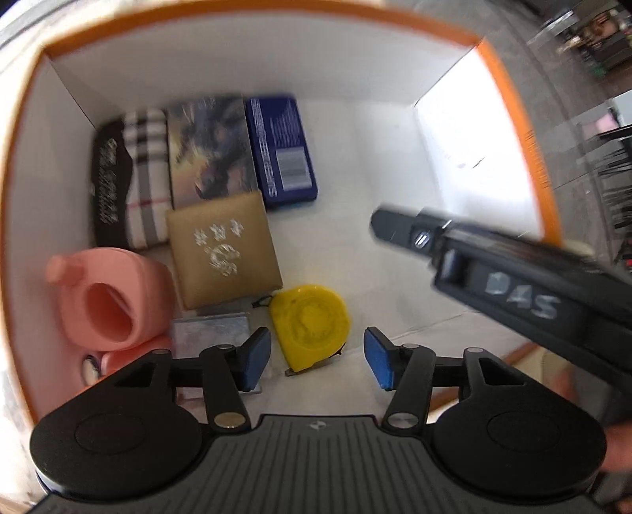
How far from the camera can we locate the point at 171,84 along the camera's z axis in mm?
164

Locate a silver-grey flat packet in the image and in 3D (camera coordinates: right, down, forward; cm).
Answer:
(211, 334), at (-6.3, 4.3, 16.7)

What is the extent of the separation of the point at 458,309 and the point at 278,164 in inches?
7.65

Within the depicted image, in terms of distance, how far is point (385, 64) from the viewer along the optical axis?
19.6 cm

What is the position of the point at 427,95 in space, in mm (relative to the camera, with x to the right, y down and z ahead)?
(109, -166, 242)

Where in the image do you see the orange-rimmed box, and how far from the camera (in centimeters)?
(253,59), 16.8 centimeters

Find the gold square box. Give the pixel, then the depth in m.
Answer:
(223, 249), 0.150 m

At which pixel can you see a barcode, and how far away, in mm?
(283, 154), 195 mm

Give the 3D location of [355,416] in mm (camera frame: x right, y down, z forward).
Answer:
(9, 36, 63)

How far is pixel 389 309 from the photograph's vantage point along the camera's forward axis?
8.72 inches

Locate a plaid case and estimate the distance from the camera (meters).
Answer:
[130, 182], 0.159 meters

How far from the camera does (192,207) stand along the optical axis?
148 millimetres

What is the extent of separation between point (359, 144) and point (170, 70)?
0.520 feet

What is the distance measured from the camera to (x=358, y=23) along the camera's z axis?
0.148 meters

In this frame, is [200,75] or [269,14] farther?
[200,75]

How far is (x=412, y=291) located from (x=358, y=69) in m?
0.186

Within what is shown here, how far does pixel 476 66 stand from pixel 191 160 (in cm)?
23.0

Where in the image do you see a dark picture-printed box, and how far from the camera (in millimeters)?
(209, 148), 173 millimeters

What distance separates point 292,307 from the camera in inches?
7.11

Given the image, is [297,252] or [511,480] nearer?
[511,480]

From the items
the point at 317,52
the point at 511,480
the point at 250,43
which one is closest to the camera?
the point at 511,480

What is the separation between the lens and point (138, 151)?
6.34 inches

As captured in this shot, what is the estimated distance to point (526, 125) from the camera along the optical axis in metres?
0.153
